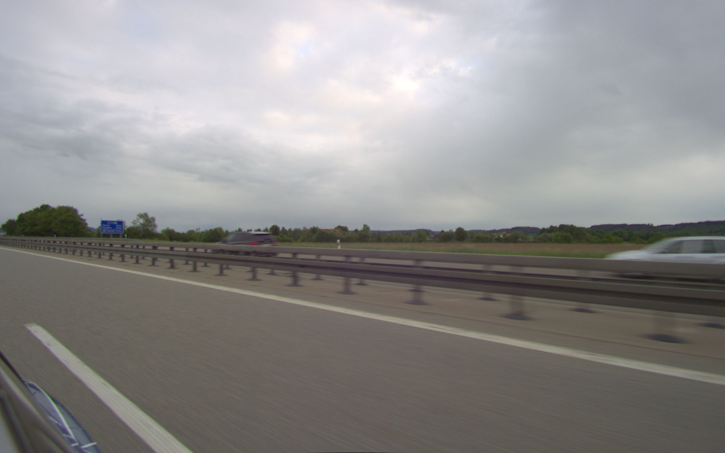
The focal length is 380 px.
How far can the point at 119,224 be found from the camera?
77933mm

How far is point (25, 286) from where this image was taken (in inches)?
413

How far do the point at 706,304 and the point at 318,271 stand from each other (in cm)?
700

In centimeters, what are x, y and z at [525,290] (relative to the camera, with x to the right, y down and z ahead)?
(268, 102, 601)

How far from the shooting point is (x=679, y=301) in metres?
4.77

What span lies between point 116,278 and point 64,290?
263cm

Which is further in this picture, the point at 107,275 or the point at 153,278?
the point at 107,275

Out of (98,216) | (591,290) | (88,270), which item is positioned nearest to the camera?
(591,290)

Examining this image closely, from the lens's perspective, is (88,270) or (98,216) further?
(98,216)

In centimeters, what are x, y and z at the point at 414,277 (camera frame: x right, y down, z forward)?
(114, 100, 746)

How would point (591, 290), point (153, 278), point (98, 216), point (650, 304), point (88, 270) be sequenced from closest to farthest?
point (650, 304), point (591, 290), point (153, 278), point (88, 270), point (98, 216)

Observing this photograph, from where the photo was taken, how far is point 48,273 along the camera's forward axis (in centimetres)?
1374

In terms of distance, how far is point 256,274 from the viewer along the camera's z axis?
14312mm

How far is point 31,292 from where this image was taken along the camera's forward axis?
9210 millimetres

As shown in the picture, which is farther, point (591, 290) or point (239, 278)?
point (239, 278)

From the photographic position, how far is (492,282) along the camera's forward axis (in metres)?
6.40

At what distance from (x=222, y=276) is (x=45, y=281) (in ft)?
16.8

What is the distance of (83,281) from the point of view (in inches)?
443

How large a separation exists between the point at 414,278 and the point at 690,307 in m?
4.03

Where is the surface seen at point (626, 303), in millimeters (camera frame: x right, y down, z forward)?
(3683, 1038, 5150)

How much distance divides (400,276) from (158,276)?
8.69 metres

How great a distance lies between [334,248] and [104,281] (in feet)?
24.0

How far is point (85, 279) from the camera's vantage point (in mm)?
11692
